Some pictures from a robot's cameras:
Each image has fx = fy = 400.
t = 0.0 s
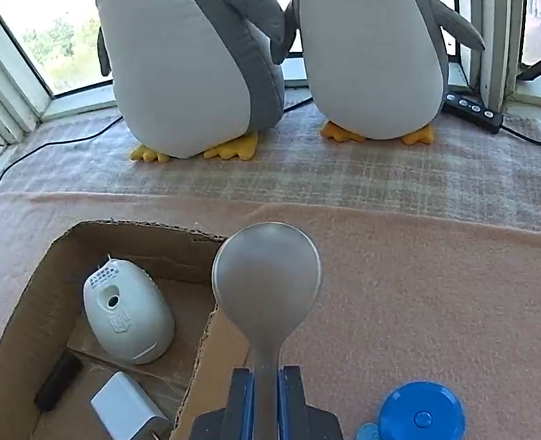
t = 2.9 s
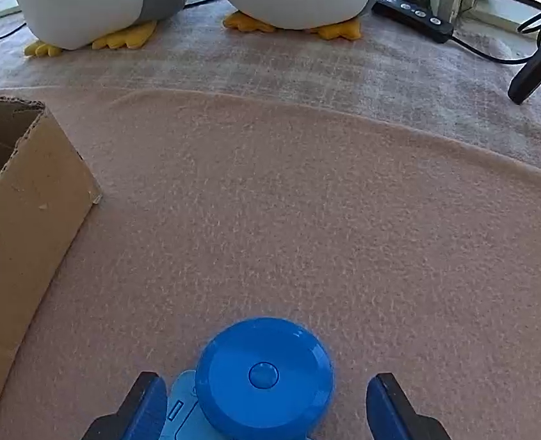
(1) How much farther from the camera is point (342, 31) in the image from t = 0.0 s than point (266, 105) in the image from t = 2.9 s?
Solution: 2 inches.
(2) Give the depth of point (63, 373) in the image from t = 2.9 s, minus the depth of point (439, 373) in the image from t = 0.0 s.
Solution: -2 inches.
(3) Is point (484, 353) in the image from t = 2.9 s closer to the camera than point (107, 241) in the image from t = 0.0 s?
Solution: Yes.
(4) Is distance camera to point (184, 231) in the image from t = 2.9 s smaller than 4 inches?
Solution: No.
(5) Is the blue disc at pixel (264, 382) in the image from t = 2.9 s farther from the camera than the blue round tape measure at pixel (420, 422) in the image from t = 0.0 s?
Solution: No.
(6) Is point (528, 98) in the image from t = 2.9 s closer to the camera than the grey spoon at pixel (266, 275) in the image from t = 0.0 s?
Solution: No.
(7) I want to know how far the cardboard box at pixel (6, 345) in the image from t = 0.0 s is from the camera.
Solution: 9 inches.
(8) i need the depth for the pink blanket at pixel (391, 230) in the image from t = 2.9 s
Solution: 7 inches.
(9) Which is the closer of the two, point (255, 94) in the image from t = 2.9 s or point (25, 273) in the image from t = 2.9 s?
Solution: Point (25, 273) in the image from t = 2.9 s.
